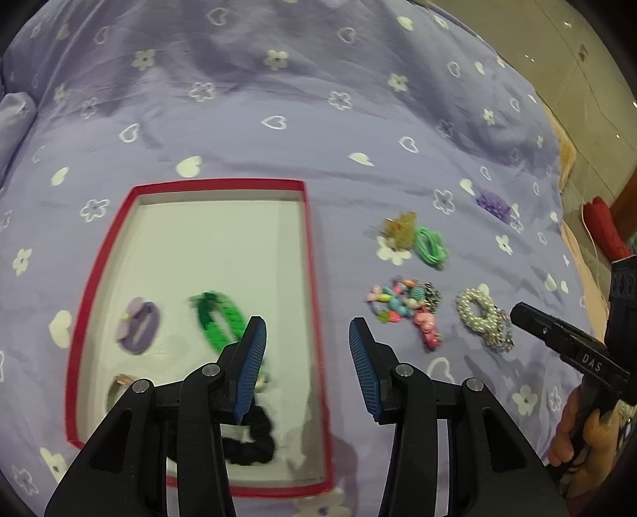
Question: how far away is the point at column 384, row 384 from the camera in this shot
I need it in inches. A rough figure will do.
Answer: 3 in.

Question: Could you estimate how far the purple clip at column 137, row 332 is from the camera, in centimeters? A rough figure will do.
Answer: It's about 17 cm away.

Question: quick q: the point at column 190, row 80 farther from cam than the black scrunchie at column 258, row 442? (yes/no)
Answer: Yes

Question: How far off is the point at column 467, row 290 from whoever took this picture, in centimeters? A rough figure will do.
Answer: Maybe 25 cm.

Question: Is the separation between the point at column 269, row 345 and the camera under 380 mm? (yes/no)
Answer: Yes

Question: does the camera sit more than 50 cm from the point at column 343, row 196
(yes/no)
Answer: No

